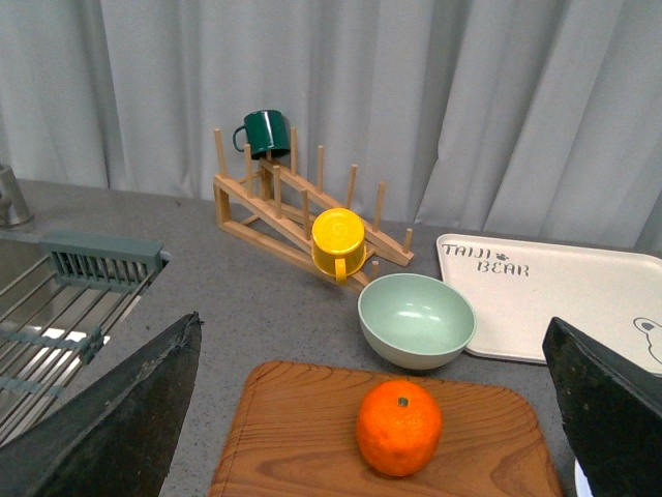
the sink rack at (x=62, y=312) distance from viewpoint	63 cm.
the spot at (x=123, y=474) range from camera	7 cm.
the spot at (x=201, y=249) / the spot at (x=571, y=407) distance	64 cm.
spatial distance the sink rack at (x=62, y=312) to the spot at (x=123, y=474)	67 cm.
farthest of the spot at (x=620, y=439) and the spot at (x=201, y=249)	The spot at (x=201, y=249).
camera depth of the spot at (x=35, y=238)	68 cm.
